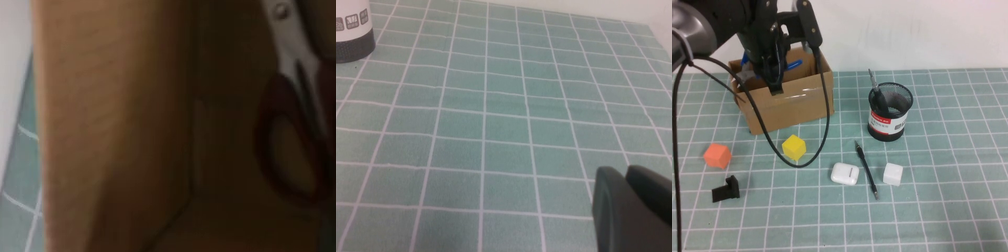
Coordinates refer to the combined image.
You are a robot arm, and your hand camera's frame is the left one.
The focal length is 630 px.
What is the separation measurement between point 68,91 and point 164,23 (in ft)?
0.263

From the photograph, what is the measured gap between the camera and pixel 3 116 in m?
0.374

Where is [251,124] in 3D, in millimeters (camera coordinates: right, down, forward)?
(40, -1, 307)

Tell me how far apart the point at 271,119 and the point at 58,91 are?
0.427 feet

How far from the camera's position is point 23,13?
1.130 ft

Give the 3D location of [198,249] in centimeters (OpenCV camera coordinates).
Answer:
(1.4, 5.5, 28.4)

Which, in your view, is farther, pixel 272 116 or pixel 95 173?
pixel 272 116

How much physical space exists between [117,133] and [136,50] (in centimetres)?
3.4

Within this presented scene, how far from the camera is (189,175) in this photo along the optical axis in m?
0.320

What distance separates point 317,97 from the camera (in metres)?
0.273

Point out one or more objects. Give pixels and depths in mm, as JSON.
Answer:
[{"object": "red-handled scissors", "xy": [300, 132], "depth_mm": 282}]

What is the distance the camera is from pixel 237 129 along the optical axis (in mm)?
311

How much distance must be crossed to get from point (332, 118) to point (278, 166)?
4.3 centimetres

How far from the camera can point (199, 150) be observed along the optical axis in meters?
0.323

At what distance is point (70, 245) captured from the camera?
0.213 metres

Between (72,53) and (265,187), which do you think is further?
(265,187)

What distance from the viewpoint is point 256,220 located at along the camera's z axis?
0.314 meters

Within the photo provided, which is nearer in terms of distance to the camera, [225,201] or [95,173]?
[95,173]
